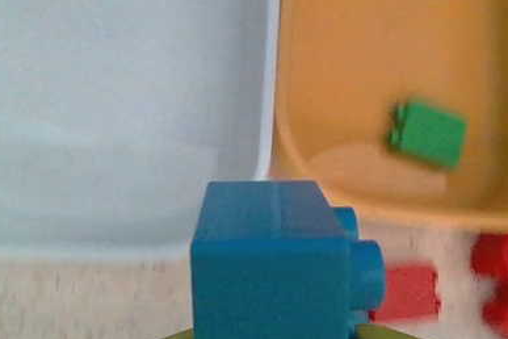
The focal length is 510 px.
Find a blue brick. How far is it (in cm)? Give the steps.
Location: (261, 297)
Edge pixels: (194, 331), (353, 331)
Apparent size = 353 - 194 = 159 px
True size: about 1.8 cm
Depth = focal length * true size / apparent size = 510 * 1.8 / 159 = 5.8 cm
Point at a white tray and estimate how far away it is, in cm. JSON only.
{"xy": [97, 47], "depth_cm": 28.1}
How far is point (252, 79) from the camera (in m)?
0.255
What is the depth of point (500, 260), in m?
0.282
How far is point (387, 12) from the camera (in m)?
0.321
